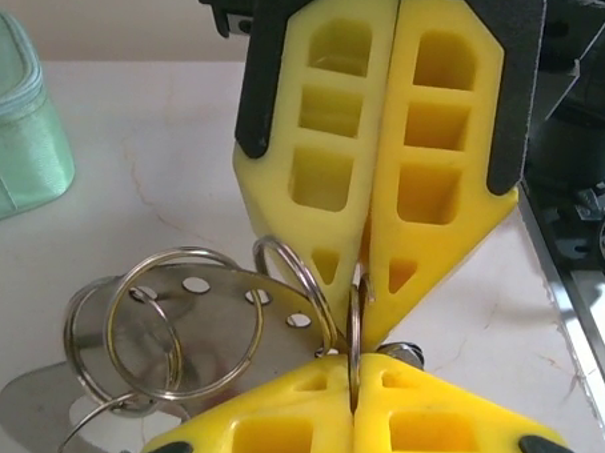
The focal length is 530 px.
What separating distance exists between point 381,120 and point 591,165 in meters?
0.33

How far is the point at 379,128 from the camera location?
90mm

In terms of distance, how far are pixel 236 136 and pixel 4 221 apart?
1.228 ft

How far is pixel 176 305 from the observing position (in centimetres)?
10.0

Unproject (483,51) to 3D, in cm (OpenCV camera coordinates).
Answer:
(3.2, -3.1, 8.8)

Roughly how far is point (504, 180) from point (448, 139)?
0.044 ft

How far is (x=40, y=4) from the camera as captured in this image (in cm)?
67.4

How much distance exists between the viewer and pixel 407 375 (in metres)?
0.08

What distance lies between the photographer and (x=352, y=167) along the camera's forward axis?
9.0 centimetres

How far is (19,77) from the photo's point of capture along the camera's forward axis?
1.271 ft

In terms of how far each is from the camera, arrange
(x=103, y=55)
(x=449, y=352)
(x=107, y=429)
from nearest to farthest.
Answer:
(x=107, y=429) → (x=449, y=352) → (x=103, y=55)

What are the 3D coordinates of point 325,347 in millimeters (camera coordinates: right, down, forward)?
(4, 21, 94)

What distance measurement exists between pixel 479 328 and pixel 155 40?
0.58 metres

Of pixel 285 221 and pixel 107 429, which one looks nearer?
pixel 285 221

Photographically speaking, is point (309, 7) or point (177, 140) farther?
point (177, 140)

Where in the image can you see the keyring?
(356, 325)

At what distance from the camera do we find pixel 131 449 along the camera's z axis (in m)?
0.26

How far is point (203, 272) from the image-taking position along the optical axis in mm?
99
